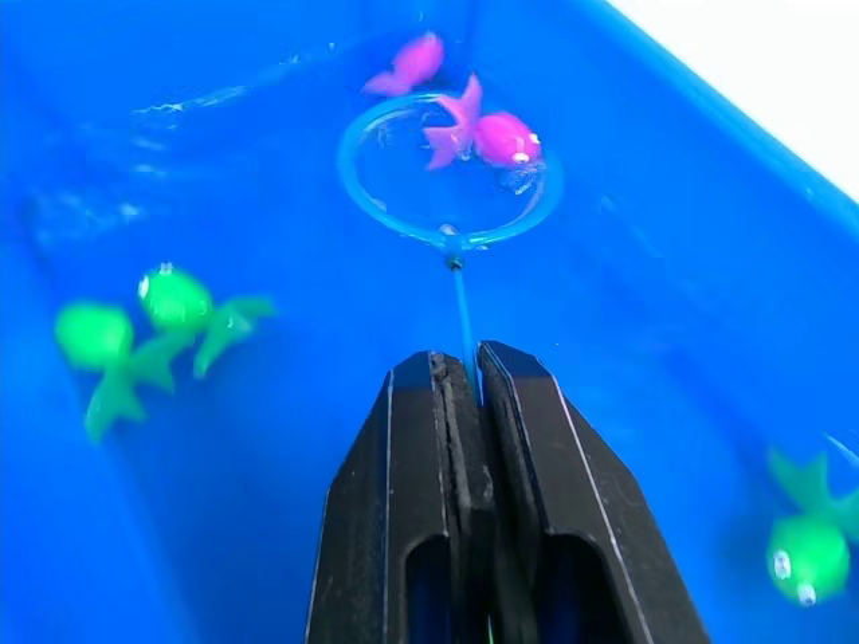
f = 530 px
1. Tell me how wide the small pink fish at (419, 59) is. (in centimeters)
about 1.4 centimeters
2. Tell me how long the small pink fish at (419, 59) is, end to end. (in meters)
about 0.029 meters
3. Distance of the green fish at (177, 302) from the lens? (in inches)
about 5.6 inches
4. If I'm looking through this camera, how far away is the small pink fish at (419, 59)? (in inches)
about 7.8 inches
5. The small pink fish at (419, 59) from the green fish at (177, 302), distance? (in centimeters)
about 12.6 centimeters
